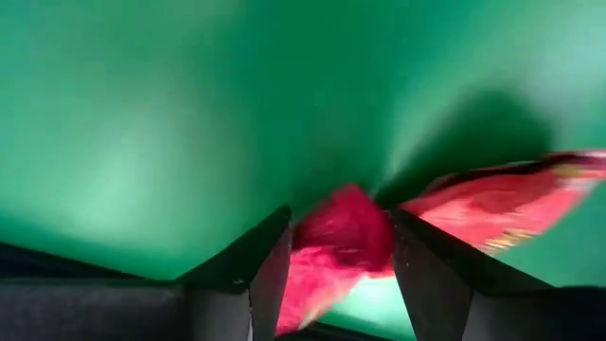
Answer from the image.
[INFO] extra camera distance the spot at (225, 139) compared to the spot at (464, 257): 1 inch
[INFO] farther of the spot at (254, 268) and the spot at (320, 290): The spot at (320, 290)
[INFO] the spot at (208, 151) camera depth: 4 inches
